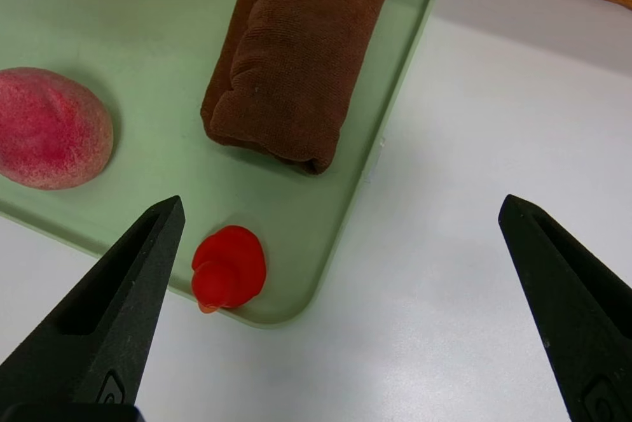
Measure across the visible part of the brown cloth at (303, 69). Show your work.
Real size ≈ 8.4 cm
Endpoints: (223, 43), (353, 86)
Apparent size = √((353 - 223)² + (86 - 43)²) = 137 px
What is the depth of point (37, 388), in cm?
6.1
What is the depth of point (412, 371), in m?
0.255
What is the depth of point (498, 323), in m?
0.251
